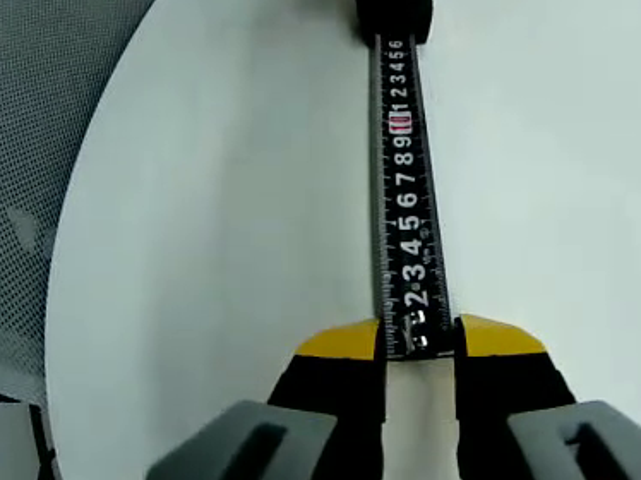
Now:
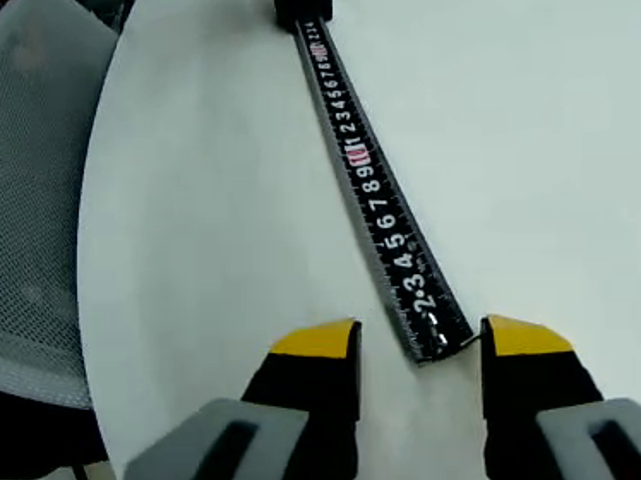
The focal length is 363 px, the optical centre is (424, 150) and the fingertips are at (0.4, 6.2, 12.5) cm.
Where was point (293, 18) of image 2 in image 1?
[374, 31]
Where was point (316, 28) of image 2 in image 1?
[402, 48]
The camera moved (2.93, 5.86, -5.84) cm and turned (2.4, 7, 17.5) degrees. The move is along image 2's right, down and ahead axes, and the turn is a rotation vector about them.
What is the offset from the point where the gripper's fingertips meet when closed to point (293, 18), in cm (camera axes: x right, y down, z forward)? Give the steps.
Match in image 1: (374, 31)
Lens distortion: too large to triangulate
Depth ≈ 26.2 cm
Right of the camera ≈ -10.4 cm
Down from the camera ≈ -10.6 cm
Offset = (right, down, depth) − fingertips = (-10.4, -10.6, 26.2) − (0.4, 6.2, 12.5) = (-10.8, -16.8, 13.7) cm
If I closed now, would that point be between the fingertips? no
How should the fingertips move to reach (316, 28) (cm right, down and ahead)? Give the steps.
Match in image 1: (402, 48)
Lens distortion: too large to triangulate
Depth ≈ 25.2 cm
Right of the camera ≈ -8.1 cm
Down from the camera ≈ -9.2 cm
Offset = (right, down, depth) − fingertips = (-8.1, -9.2, 25.2) − (0.4, 6.2, 12.5) = (-8.5, -15.4, 12.7) cm
If I closed now, would that point be between the fingertips? no
